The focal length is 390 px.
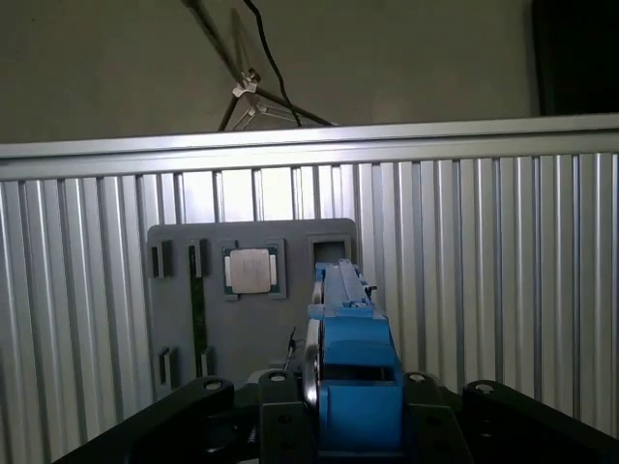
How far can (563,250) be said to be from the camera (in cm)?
38.0

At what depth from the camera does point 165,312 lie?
379 mm

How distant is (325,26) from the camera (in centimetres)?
116.5

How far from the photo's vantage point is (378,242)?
382 millimetres

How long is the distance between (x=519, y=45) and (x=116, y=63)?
1.251 meters

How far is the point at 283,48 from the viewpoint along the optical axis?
45.98 inches

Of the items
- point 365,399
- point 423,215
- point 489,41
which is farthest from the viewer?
point 489,41

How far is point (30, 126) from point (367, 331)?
145.4 centimetres

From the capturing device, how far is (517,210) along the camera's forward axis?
1.248ft

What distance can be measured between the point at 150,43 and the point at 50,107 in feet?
1.230

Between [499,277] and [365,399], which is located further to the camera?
[499,277]

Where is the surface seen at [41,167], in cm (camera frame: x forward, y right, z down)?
(37.7, -26.6, -6.9)

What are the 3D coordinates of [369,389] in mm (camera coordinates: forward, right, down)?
(102, 16, 41)

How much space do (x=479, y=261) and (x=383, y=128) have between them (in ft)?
0.537

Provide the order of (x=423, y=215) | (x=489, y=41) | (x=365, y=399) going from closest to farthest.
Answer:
(x=365, y=399) → (x=423, y=215) → (x=489, y=41)

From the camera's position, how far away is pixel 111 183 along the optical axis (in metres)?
0.380

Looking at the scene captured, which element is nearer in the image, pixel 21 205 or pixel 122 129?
pixel 21 205

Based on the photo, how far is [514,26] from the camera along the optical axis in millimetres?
1166

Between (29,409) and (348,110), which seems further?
(348,110)

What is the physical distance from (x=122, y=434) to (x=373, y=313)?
0.081 m

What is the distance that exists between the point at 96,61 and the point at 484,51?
1205mm

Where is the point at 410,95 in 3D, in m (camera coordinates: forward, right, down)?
(1.171, 0.312, -0.437)

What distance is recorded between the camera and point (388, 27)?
3.826ft
